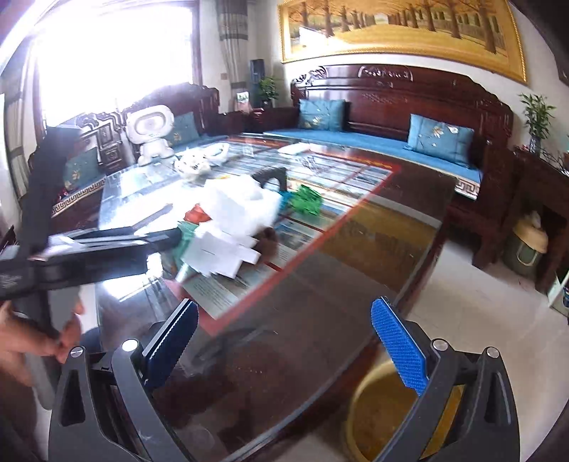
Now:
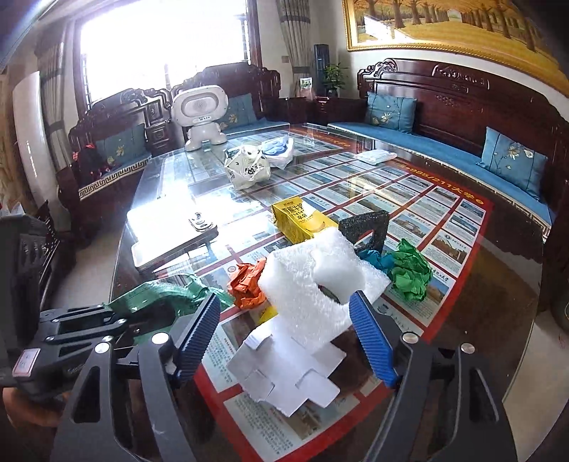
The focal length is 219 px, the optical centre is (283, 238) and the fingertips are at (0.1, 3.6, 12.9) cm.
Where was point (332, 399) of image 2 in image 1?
[256, 262]
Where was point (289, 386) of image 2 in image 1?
[225, 252]
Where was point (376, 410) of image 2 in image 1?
[288, 275]
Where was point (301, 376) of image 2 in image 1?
[233, 246]
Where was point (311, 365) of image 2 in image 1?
[238, 242]
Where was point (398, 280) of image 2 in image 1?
[295, 202]
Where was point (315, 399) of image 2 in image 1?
[245, 259]
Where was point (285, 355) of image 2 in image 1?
[220, 238]
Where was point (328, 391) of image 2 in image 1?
[253, 253]
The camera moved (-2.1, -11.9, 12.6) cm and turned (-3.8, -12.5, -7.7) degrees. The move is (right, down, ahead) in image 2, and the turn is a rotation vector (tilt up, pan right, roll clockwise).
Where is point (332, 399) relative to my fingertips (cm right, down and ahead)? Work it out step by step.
Match in image 1: (256, 262)
Lens distortion: too large to triangulate
Estimated depth ≈ 13.6 cm
Right of the camera ≈ 3.9 cm
Down from the camera ≈ 12.7 cm
Offset = (right, down, depth) - fingertips = (3.9, 12.7, 13.6) - (0.1, 3.6, 12.9) = (3.8, 9.1, 0.7) cm
Between the fingers? no
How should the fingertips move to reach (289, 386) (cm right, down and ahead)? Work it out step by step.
Match in image 1: (225, 252)
Lens distortion: too large to triangulate
Estimated depth ≈ 14.3 cm
Right of the camera ≈ 0.5 cm
Down from the camera ≈ 11.6 cm
Offset = (right, down, depth) - fingertips = (0.5, 11.6, 14.3) - (0.1, 3.6, 12.9) = (0.4, 8.0, 1.4) cm
Between the fingers? no
